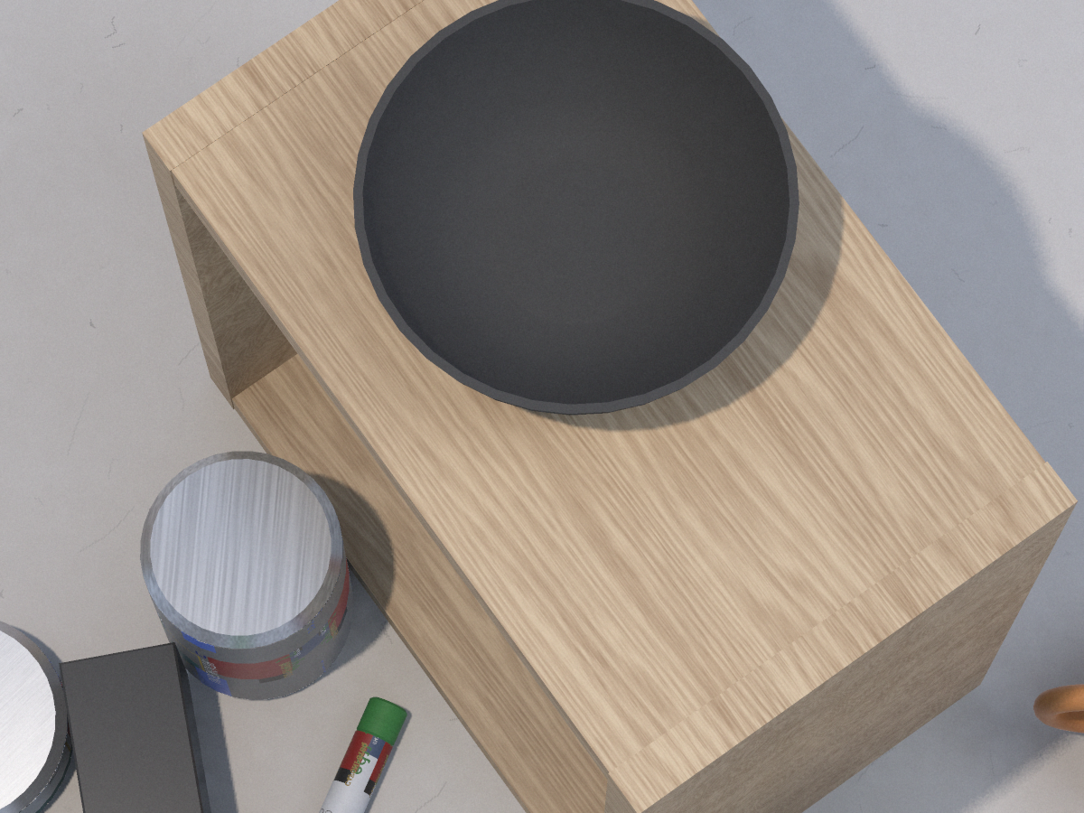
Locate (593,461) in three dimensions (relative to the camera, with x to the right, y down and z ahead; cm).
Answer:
(1.7, 1.7, 140.4)

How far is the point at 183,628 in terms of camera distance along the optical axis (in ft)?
5.251

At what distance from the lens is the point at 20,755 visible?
1.662 meters

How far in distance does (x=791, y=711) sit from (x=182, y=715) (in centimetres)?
31.9

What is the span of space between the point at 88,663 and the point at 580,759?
0.629 ft

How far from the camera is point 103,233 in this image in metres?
1.749

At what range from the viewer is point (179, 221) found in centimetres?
149.3

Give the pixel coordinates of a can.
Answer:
[248, 574]

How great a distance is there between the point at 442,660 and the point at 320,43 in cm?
33.4

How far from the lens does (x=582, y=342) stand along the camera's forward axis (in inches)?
55.43

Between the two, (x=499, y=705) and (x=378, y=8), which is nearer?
(x=378, y=8)

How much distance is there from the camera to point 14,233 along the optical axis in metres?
1.749

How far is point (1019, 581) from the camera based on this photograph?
1.488m

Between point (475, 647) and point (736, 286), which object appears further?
point (475, 647)

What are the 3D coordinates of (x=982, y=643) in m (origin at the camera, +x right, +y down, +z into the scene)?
(0.158, 0.085, 1.583)

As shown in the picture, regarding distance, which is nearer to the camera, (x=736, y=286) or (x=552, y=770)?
(x=736, y=286)

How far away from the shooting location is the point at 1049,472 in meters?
1.403

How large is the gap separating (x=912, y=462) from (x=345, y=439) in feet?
1.195
